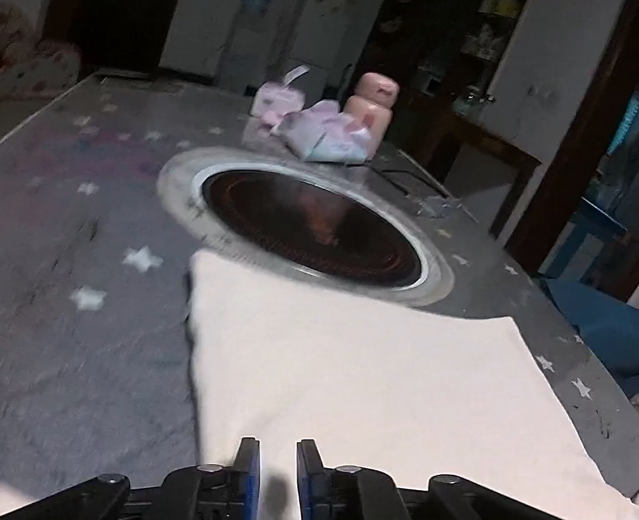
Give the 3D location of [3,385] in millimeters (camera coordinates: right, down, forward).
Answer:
(-141, 51, 160)

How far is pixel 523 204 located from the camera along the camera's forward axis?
8.006ft

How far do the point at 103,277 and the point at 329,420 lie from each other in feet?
0.519

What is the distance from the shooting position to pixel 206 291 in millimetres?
255

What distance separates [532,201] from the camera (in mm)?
2383

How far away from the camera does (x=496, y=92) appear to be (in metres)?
2.781

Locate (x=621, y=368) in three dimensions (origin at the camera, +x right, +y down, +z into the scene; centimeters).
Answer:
(101.0, 30.5, 122.2)

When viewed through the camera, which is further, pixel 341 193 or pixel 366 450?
pixel 341 193

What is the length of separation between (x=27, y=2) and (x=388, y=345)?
409.6cm

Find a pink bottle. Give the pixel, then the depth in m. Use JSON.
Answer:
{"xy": [372, 103], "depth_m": 0.728}

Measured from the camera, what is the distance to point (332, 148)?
64.2 centimetres

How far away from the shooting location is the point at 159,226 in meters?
0.331

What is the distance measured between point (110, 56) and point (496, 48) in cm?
352.4

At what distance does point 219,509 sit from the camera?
92mm

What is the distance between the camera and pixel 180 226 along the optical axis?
342 mm

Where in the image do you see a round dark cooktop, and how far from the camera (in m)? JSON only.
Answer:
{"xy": [311, 226], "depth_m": 0.445}

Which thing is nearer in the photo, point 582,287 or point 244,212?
point 244,212

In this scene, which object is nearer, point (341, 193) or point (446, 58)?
point (341, 193)

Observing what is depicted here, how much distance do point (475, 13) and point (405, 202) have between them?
11.223 feet
